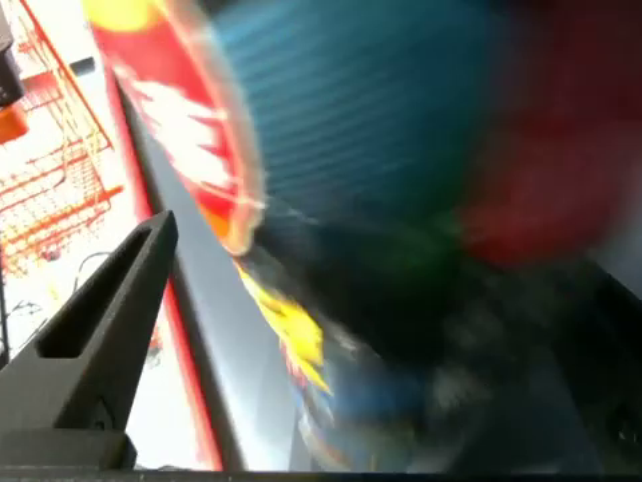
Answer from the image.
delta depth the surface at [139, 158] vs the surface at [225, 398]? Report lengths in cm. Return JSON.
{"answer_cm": 10.1}
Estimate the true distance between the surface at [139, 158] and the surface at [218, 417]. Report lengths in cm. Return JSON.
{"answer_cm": 18.4}
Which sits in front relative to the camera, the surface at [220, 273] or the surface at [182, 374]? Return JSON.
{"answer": "surface at [182, 374]"}
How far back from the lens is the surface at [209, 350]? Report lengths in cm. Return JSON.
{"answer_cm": 20.3}
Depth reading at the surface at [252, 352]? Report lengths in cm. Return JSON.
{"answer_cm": 19.9}
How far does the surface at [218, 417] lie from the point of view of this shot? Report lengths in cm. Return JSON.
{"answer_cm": 18.4}
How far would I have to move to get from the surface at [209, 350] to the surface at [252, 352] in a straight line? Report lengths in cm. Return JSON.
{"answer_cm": 2.1}
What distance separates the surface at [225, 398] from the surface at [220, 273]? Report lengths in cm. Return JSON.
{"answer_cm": 6.7}
